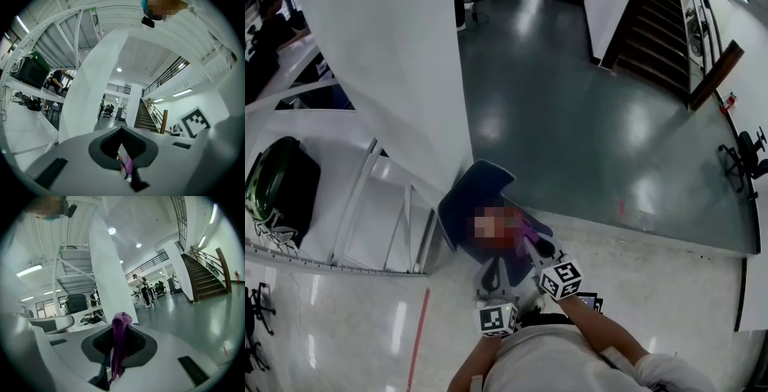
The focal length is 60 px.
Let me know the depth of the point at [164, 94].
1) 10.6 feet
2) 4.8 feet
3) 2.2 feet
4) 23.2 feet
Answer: 1) 10.6 feet
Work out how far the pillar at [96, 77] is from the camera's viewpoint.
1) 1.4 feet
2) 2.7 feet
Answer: 1) 1.4 feet
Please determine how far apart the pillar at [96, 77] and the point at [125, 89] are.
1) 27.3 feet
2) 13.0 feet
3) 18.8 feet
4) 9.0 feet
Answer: 3) 18.8 feet
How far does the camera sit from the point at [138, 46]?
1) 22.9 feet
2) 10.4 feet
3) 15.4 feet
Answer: 2) 10.4 feet
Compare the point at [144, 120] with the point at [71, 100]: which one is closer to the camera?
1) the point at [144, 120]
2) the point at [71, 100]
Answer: 2) the point at [71, 100]
